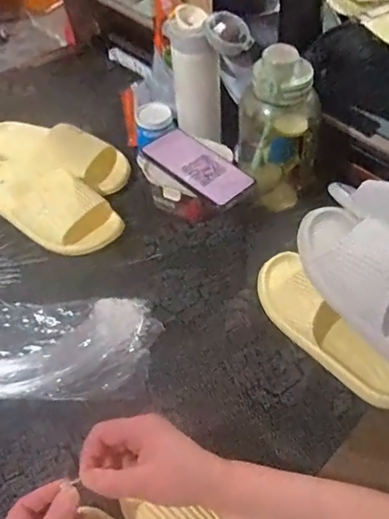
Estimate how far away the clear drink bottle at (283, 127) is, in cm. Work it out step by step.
Edge pixels: (286, 44), (271, 212)
Real span across the line of sight ≈ 23.1 cm
Span in the image = √((286 - 271)² + (212 - 44)²) = 169 px
Focal length ≈ 480 px
Depth = focal length · real span / span in the image = 480 · 23.1 / 169 = 65.6 cm
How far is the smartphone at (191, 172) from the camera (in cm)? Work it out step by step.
Edge pixels: (157, 138), (238, 197)
Real span across the line of sight ≈ 14.1 cm
Span in the image = √((238 - 157)² + (197 - 138)²) = 100 px
Depth = focal length · real span / span in the image = 480 · 14.1 / 100 = 67.7 cm
